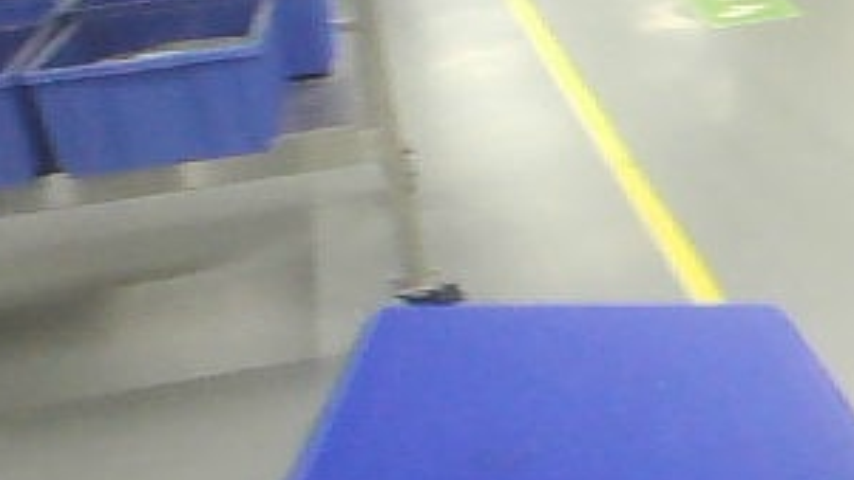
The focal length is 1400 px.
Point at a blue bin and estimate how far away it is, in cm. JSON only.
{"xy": [154, 83], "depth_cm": 210.5}
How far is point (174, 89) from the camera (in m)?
2.112
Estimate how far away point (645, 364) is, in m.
0.108
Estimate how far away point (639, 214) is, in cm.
272.6
